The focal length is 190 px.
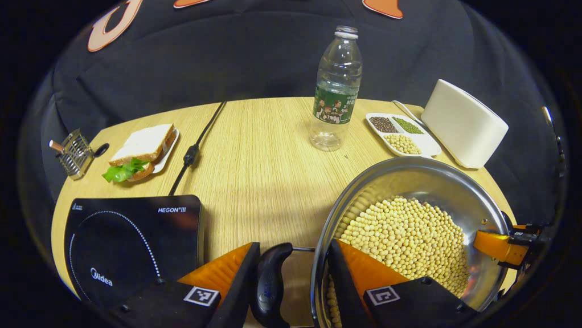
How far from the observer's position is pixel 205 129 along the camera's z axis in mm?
308

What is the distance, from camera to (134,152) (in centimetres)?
21.9

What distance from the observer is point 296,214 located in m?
0.21

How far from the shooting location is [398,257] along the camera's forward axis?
0.14 meters

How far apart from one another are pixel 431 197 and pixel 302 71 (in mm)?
443

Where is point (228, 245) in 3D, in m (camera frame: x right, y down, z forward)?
(-0.068, 0.099, 0.171)

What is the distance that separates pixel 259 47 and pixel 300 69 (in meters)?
0.13

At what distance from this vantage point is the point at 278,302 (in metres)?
0.08

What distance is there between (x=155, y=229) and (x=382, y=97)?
27.63 inches

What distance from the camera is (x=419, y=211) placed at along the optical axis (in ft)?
0.61

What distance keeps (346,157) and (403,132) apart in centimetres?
16.9

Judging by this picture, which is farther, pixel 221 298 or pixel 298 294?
pixel 298 294

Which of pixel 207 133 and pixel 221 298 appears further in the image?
pixel 207 133

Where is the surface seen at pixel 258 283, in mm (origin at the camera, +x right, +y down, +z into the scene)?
(-21, 88, 94)

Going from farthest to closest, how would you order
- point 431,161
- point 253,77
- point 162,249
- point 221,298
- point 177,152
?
point 253,77 → point 177,152 → point 431,161 → point 162,249 → point 221,298

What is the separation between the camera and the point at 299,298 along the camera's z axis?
0.435 feet

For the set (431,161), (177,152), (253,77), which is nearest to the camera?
(431,161)

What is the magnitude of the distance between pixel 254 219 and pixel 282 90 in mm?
409

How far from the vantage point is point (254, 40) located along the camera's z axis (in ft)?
1.11

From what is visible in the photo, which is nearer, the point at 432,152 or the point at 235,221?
the point at 235,221

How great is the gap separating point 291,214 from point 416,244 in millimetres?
159

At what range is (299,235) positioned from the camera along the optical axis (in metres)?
0.19

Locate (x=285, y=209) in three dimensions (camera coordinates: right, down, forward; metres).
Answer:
(-0.006, 0.061, 0.213)
